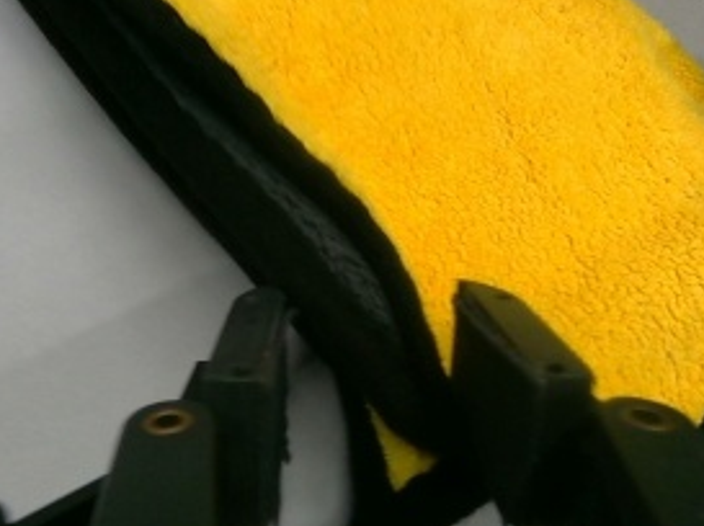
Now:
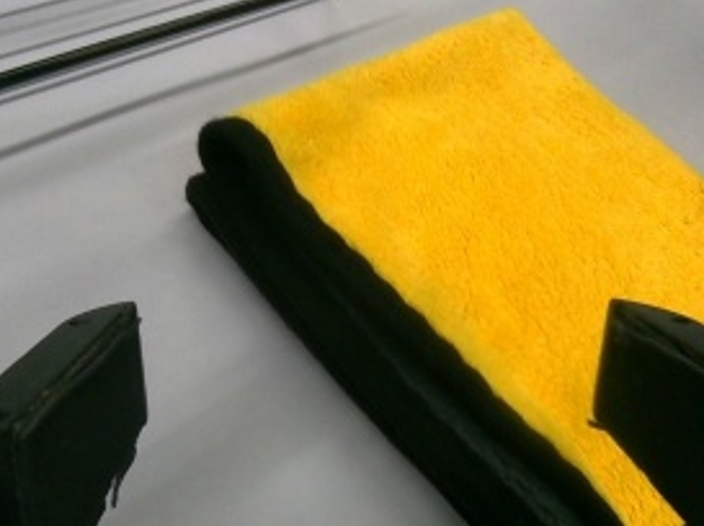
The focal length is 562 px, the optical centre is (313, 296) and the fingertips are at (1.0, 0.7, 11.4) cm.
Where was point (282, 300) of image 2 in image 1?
[74, 53]
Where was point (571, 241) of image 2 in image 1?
[417, 12]
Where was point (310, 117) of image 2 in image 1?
out of view
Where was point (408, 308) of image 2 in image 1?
[208, 53]
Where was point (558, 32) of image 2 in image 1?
out of view
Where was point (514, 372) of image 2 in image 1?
[322, 130]
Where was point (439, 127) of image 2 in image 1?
out of view
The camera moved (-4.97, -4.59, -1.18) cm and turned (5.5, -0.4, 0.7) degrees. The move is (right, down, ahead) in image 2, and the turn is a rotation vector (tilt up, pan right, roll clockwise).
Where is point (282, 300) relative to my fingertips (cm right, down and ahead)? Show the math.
Same point in image 1: (74, 53)
Lens distortion: small
Corrected for the turn = (74, 53) rotated by (-5.5, 0.4, -0.7) degrees = (84, 118)
Parallax in x = 84 - 282 = -198 px
Pixels from centre = 84 - 313 = -229 px
Depth = (focal length * move right - pixels from centre * move ahead) / parallax = (562 * (-4.97) - (-229) * (-1.18)) / (-198) = (-2793.14 - 270.22) / (-198) = -3063.36 / (-198) = 15.5 cm
Right of the camera = (x - centre x) * depth / focal length = (282 - 313) * 15.5 / 562 = -0.9 cm
Down from the camera = (y - centre y) * depth / focal length = (300 - 296) * 15.5 / 562 = 0.1 cm
Offset = (right, down, depth) - fingertips = (-0.9, 0.1, 15.5) - (1.0, 0.7, 11.4) = (-1.9, -0.6, 4.1) cm
Between the fingers? no
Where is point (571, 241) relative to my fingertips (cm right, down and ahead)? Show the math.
Same point in image 1: (417, 12)
Lens distortion: small
Corrected for the turn = (417, 12) rotated by (-5.5, 0.4, -0.7) degrees = (414, 75)
Parallax in y = 75 - 241 = -166 px
Pixels from centre = 75 - 296 = -221 px
Depth = (focal length * move down - pixels from centre * move ahead) / parallax = (562 * (-4.59) - (-221) * (-1.18)) / (-166) = (-2579.58 - 260.78) / (-166) = -2840.36 / (-166) = 17.1 cm
Right of the camera = (x - centre x) * depth / focal length = (571 - 313) * 17.1 / 562 = 7.9 cm
Down from the camera = (y - centre y) * depth / focal length = (241 - 296) * 17.1 / 562 = -1.7 cm
Offset = (right, down, depth) - fingertips = (7.9, -1.7, 17.1) - (1.0, 0.7, 11.4) = (6.9, -2.4, 5.7) cm
Between the fingers? no
